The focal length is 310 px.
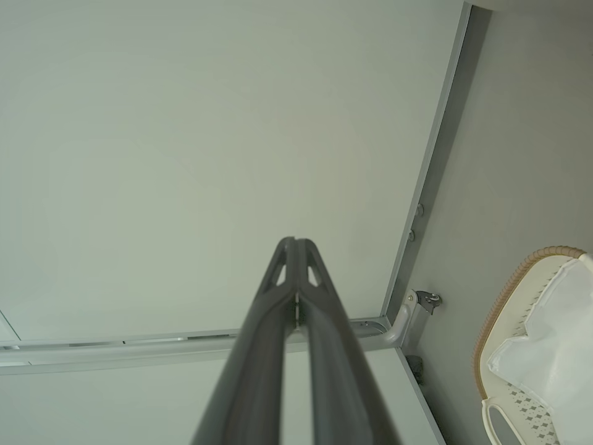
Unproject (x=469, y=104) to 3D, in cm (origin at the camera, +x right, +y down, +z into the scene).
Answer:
(38.8, -26.5, 69.8)

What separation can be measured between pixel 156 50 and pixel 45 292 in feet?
2.231

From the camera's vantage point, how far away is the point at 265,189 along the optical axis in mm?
739

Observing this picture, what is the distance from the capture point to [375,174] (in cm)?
74.9

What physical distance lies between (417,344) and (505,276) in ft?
1.412

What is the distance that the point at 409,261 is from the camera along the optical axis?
0.915m

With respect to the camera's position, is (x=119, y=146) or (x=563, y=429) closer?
(x=563, y=429)

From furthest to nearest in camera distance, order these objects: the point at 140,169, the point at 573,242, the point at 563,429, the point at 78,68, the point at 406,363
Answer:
the point at 406,363, the point at 140,169, the point at 78,68, the point at 573,242, the point at 563,429

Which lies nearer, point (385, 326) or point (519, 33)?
point (519, 33)

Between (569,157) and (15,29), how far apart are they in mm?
968

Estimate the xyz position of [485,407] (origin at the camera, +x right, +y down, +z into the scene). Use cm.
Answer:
(30.0, 29.1, 45.1)

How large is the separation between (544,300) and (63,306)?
1.063m

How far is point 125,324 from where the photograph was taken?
85.8 centimetres

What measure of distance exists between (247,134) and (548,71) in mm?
564

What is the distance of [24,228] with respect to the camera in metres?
0.674

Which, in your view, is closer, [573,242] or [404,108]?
[573,242]

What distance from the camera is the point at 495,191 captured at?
2.128 ft

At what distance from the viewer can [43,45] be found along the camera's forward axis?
0.537m

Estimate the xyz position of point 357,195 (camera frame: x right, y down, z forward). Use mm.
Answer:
(154, -68, 771)

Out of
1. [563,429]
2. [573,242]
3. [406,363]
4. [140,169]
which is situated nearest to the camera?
[563,429]

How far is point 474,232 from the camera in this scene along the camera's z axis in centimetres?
70.7

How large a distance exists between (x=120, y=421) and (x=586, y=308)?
95.4cm

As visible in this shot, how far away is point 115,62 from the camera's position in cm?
57.3
